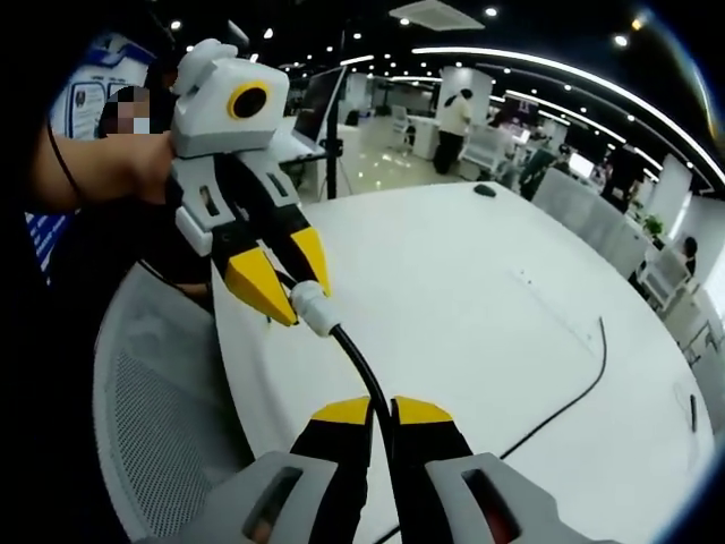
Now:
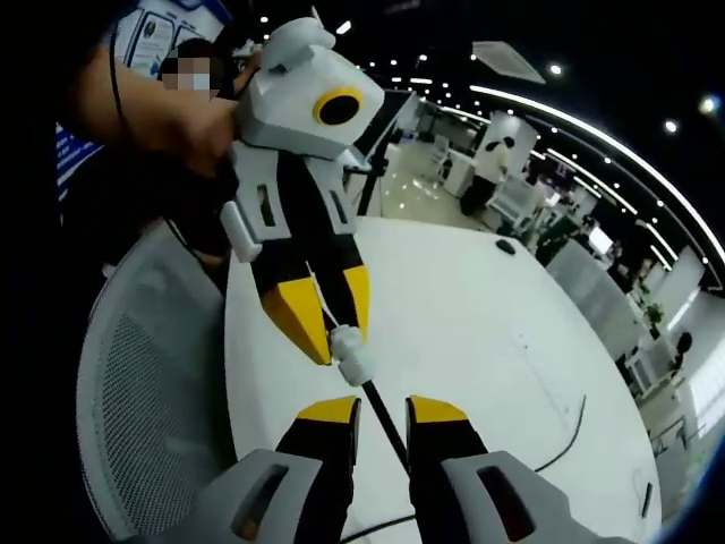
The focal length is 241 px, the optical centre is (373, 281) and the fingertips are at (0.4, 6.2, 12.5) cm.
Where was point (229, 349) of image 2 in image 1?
[228, 362]
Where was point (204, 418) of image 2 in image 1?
[221, 434]
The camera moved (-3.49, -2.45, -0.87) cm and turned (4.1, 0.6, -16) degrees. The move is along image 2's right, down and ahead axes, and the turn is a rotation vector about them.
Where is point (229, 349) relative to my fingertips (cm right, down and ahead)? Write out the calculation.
Match in image 1: (228, 362)
Lens distortion: too large to triangulate
Depth by eye ≈ 28.5 cm
Right of the camera ≈ -20.2 cm
Down from the camera ≈ 9.5 cm
Offset = (right, down, depth) − fingertips = (-20.2, 9.5, 28.5) − (0.4, 6.2, 12.5) = (-20.6, 3.3, 16.0) cm
If I closed now, would that point be between the fingertips? no
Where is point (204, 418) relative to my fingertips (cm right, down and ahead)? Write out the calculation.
Match in image 1: (221, 434)
Lens distortion: too large to triangulate
Depth by eye ≈ 20.1 cm
Right of the camera ≈ -20.4 cm
Down from the camera ≈ 16.5 cm
Offset = (right, down, depth) − fingertips = (-20.4, 16.5, 20.1) − (0.4, 6.2, 12.5) = (-20.8, 10.3, 7.6) cm
If I closed now, would that point be between the fingertips? no
